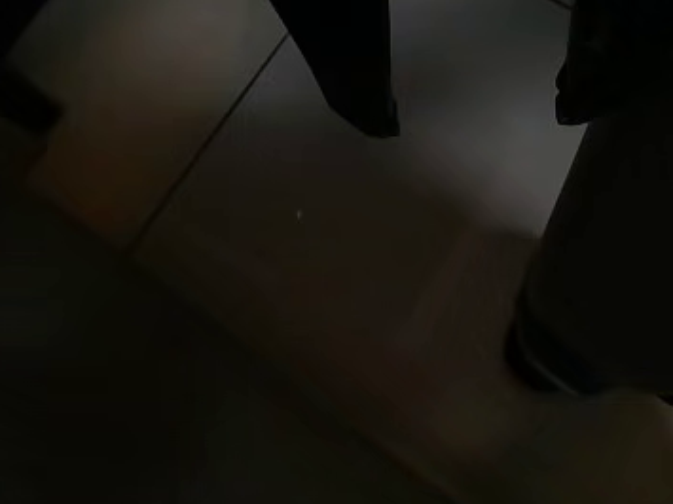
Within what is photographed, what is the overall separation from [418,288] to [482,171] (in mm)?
110

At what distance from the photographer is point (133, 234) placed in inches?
26.33

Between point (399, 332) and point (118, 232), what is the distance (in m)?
0.263

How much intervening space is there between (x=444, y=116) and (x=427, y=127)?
0.057 ft

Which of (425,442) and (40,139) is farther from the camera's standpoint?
(40,139)

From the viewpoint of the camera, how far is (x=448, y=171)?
2.008 feet

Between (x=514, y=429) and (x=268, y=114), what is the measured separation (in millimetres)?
336

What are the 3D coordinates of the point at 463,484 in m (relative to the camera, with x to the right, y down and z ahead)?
(0.096, 0.175, 0.564)

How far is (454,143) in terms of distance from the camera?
0.616 m

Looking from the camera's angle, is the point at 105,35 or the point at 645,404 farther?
the point at 105,35

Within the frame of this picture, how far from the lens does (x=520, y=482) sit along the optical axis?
0.556 meters

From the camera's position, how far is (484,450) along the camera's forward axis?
1.855 ft

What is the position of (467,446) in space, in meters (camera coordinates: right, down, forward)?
(0.100, 0.148, 0.568)

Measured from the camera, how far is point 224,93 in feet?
2.221

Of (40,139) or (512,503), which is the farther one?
(40,139)

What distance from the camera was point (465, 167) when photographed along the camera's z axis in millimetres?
609

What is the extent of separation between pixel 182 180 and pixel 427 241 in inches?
8.81

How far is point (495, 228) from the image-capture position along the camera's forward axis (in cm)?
59.4

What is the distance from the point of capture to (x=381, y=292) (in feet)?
1.986

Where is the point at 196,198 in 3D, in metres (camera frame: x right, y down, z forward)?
(-0.120, -0.047, 0.662)

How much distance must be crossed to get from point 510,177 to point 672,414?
0.220 m
